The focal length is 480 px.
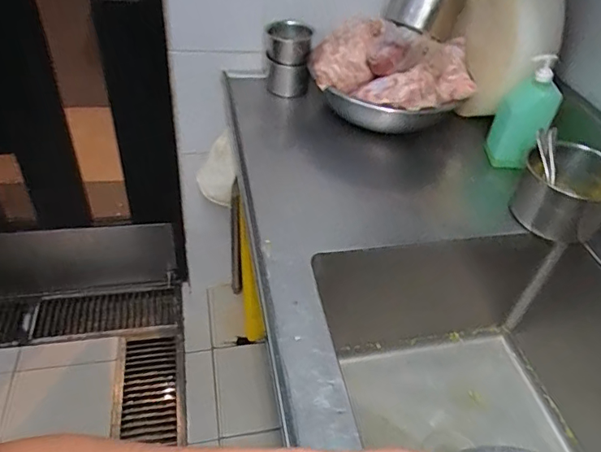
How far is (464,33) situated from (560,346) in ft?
2.37

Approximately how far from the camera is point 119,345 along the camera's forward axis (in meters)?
1.61

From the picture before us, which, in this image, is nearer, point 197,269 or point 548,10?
point 548,10

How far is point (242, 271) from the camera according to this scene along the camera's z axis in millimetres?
1678

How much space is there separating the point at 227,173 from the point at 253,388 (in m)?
0.81

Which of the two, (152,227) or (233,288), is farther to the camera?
(233,288)

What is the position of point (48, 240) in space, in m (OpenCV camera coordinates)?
(-0.823, 0.046, 1.581)

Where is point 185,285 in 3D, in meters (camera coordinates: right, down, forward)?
(-0.435, 0.226, 1.834)

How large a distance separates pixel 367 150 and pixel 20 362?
1270mm

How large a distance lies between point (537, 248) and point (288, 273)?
521mm

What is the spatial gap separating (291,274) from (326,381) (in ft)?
0.62

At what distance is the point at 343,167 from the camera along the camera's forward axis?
3.613ft

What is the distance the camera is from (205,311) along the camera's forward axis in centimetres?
191.0

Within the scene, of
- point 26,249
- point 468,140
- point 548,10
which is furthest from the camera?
point 26,249

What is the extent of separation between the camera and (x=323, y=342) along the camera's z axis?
0.69 m

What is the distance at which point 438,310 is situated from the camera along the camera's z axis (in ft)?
3.54

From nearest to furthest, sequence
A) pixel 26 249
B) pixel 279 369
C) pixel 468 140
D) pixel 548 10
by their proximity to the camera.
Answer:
pixel 279 369
pixel 548 10
pixel 468 140
pixel 26 249

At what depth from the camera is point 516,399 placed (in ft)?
3.27

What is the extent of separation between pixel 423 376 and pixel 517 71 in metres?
0.67

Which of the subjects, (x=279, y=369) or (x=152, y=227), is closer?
(x=279, y=369)

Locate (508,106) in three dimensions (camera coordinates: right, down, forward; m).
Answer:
(0.430, -0.247, 1.004)

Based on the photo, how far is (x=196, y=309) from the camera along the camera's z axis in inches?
74.65

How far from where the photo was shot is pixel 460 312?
3.579ft
